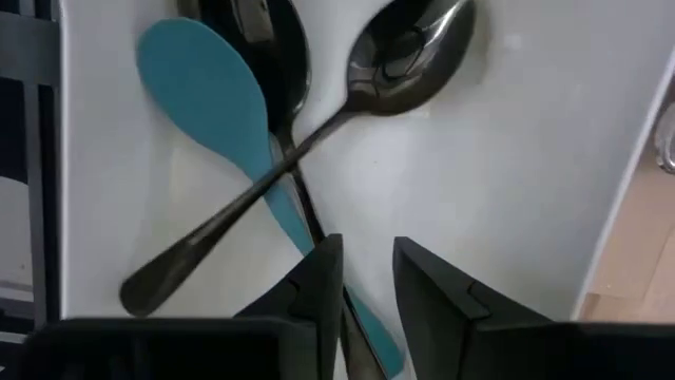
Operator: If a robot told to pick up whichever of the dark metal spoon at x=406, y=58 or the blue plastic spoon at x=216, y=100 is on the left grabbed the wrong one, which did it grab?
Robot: the dark metal spoon
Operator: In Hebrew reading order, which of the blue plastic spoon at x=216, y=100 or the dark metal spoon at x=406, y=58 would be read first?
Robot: the dark metal spoon
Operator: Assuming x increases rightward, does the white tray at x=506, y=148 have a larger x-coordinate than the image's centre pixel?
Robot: yes
